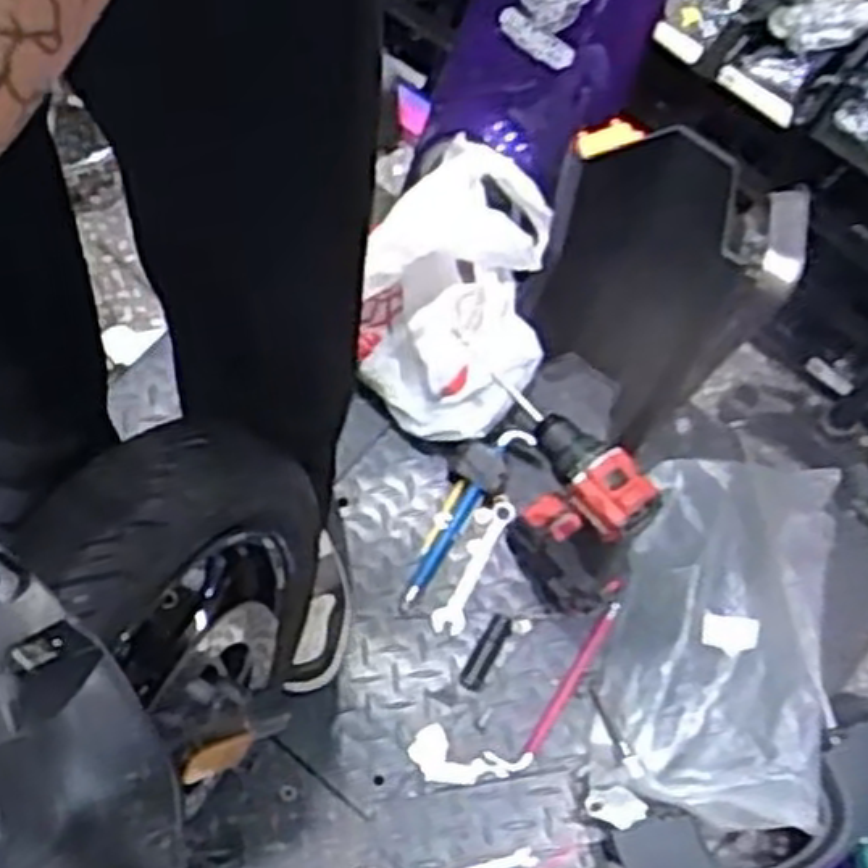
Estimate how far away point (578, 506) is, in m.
1.077
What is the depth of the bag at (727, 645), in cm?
122.8
